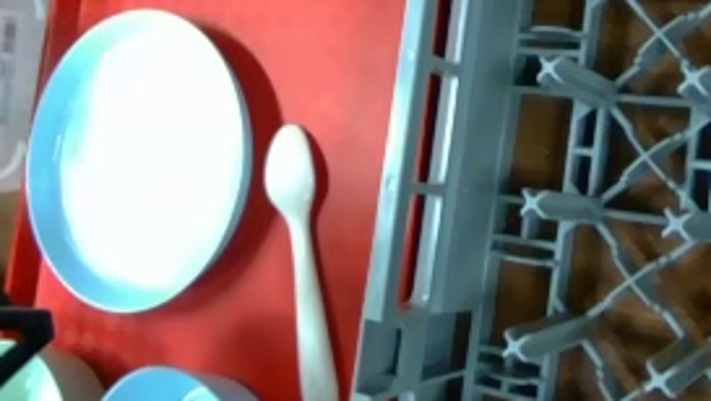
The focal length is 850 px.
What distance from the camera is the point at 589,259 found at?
1.273 ft

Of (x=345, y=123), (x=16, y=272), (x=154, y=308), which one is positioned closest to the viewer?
(x=345, y=123)

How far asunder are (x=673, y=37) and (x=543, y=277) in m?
0.12

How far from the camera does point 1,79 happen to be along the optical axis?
1.861ft

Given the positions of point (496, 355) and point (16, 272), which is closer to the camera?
point (496, 355)

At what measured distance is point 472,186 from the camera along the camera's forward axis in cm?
38.2

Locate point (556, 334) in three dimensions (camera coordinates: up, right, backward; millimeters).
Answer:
(-56, 85, -363)

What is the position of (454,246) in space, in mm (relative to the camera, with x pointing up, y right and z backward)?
(-19, 44, -375)

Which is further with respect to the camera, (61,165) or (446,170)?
(61,165)

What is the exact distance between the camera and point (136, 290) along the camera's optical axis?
530 millimetres

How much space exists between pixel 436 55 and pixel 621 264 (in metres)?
0.12

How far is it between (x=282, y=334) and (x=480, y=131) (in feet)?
0.57

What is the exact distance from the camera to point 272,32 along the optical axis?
1.616ft

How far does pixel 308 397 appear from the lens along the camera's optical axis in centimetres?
46.0

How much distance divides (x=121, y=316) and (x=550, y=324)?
11.44 inches

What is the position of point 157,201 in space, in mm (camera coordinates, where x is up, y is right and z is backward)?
(0, -122, -530)

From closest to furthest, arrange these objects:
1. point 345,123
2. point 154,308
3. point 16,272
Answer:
point 345,123 → point 154,308 → point 16,272

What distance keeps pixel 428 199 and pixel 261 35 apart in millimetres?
185

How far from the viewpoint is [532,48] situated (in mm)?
393

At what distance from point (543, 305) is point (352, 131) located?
138 millimetres

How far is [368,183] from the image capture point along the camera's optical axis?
454 millimetres

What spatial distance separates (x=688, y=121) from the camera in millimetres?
361

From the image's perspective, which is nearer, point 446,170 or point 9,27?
point 446,170
